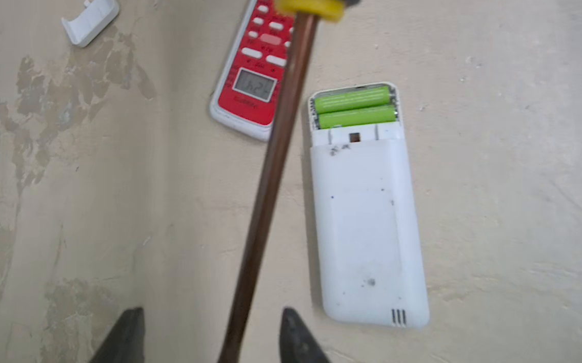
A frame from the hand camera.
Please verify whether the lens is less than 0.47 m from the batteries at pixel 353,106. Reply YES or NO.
YES
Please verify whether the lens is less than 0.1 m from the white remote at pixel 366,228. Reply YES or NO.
NO
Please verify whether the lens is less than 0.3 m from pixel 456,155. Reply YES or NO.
YES
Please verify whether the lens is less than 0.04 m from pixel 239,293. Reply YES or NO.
NO
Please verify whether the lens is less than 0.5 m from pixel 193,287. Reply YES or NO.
YES
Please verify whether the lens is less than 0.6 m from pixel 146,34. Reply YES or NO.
YES
